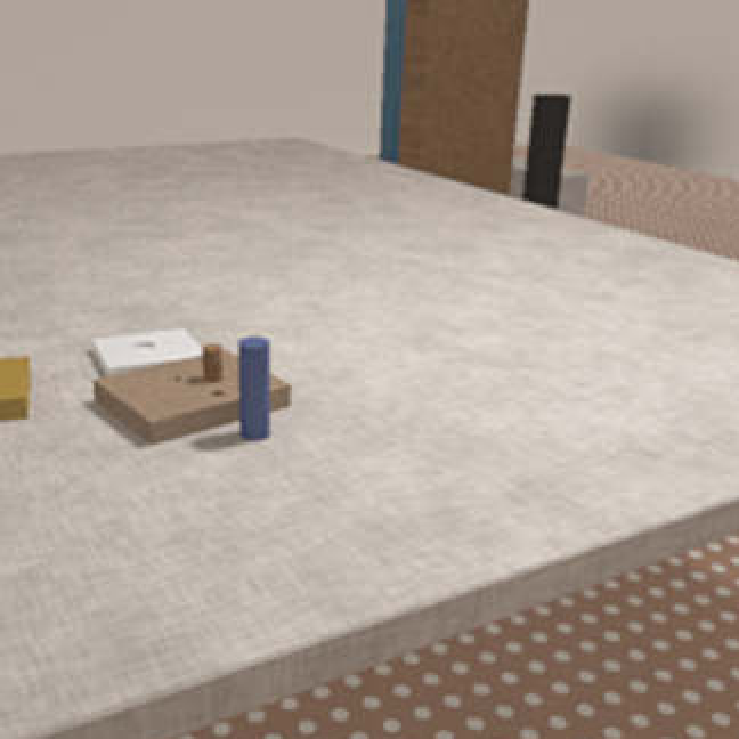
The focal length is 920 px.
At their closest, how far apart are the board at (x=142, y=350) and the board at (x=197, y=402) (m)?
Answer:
0.012 meters
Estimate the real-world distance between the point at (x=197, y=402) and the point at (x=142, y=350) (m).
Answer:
0.148 meters
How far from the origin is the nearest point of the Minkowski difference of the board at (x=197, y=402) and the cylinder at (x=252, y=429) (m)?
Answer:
0.015 meters
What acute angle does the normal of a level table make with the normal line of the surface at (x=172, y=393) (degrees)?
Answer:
0°
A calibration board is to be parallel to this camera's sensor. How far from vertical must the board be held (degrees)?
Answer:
21°
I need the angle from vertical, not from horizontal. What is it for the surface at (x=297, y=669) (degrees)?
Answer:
0°
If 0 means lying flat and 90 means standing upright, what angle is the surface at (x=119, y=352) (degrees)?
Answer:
1°
